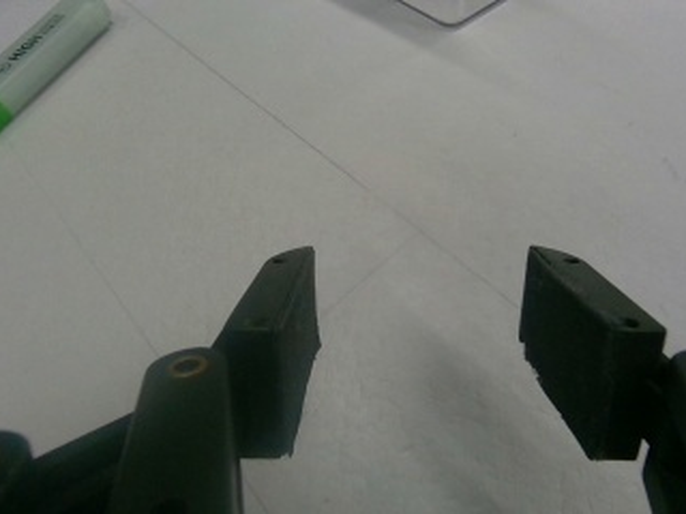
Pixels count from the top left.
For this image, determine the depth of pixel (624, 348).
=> Relative to the camera, pixel (624, 348) sits at a depth of 0.066 metres.
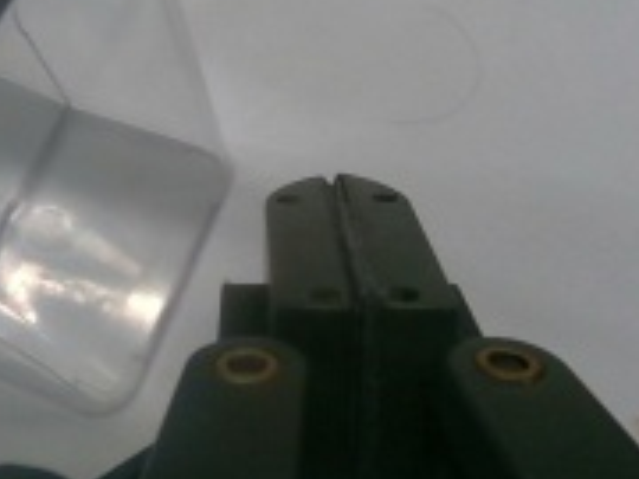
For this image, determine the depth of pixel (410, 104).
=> Relative to the camera, pixel (410, 104) sits at a depth of 0.167 metres.
